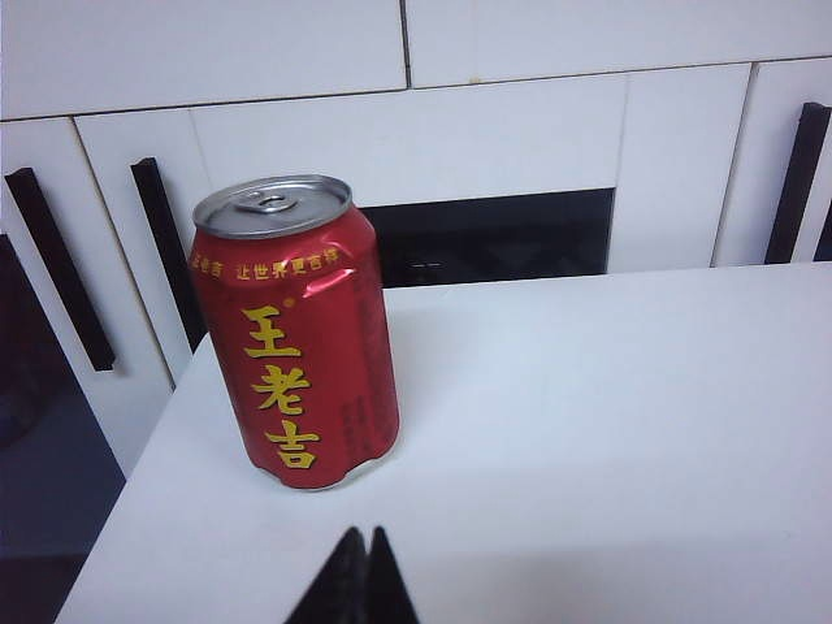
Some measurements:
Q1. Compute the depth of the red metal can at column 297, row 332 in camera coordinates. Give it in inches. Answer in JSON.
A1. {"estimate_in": 7.7}

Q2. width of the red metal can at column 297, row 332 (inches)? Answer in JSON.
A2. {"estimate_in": 2.5}

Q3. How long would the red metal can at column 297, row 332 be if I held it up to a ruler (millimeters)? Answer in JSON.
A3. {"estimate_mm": 119}

